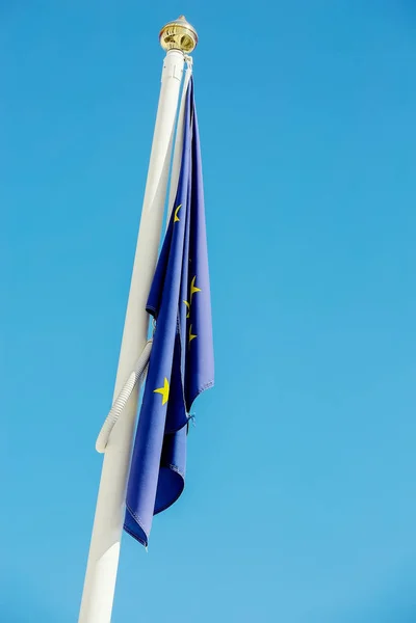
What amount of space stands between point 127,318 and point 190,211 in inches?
37.6

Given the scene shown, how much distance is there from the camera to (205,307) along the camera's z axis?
446 centimetres

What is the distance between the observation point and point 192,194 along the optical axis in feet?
15.9

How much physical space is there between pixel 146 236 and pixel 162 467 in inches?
56.6

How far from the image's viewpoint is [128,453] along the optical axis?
12.9ft

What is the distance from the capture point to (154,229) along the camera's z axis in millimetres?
4500

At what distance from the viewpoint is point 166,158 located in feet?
15.5

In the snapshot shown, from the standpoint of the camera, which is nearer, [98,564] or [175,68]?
[98,564]

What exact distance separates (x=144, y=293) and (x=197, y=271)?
1.43ft

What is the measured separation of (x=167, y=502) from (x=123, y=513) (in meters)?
0.40

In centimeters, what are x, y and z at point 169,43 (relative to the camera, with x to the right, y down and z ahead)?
(-27, -188, 496)

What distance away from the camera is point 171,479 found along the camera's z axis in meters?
4.12

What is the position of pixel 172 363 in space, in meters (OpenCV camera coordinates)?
(-0.21, 0.31, 4.13)

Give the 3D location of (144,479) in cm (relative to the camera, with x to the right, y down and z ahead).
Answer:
(-34, 88, 372)

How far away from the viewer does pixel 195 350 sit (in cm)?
434

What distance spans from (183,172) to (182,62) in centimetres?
85

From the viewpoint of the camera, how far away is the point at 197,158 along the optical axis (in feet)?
16.1

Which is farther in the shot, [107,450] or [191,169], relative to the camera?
[191,169]

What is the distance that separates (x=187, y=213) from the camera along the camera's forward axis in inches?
184

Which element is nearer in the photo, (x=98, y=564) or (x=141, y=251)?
(x=98, y=564)

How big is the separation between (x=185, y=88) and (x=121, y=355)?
2093 mm
